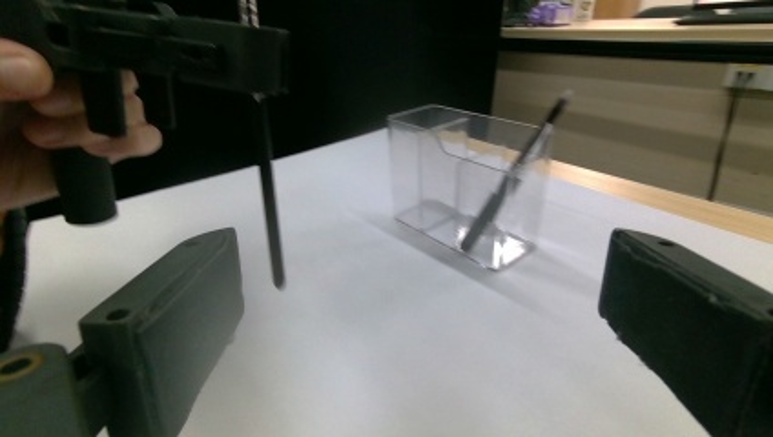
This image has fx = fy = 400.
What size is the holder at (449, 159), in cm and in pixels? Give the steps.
Real size ≈ 12.8 cm
Edge pixels: (392, 175), (541, 200)
Size in the image = √((541 - 392)² + (200 - 175)²) = 151 px
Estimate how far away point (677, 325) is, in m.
0.07
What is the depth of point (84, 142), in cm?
18.0
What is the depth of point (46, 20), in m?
0.13
